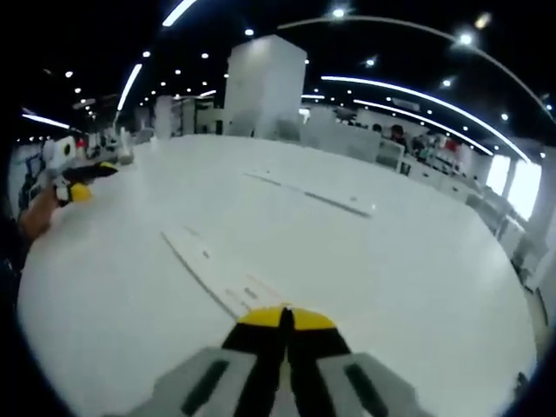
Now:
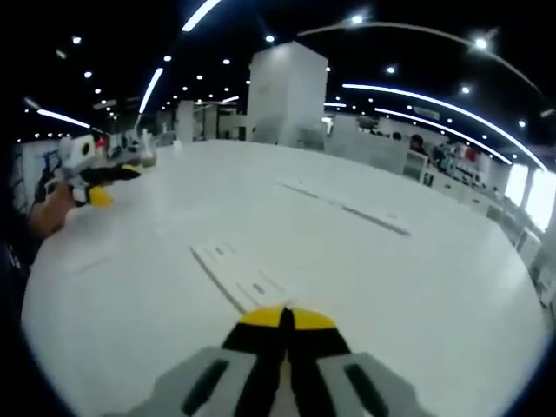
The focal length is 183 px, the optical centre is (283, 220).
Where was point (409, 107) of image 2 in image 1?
[388, 98]
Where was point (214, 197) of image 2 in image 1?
[189, 191]
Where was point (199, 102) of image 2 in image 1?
[177, 96]
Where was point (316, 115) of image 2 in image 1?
[293, 108]
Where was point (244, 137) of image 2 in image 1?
[221, 131]
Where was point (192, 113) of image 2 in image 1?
[170, 108]
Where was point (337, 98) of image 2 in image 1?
[315, 90]
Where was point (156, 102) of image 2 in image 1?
[135, 98]
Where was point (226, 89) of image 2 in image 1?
[204, 83]
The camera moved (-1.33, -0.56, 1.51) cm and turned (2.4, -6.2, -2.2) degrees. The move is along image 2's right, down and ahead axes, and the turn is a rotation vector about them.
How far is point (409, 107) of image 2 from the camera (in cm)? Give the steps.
Same point in image 1: (388, 98)
Lens distortion: too large to triangulate
Depth ≈ 336.3 cm
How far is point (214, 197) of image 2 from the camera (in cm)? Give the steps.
Same point in image 1: (189, 191)
Lens distortion: too large to triangulate
Depth ≈ 27.9 cm
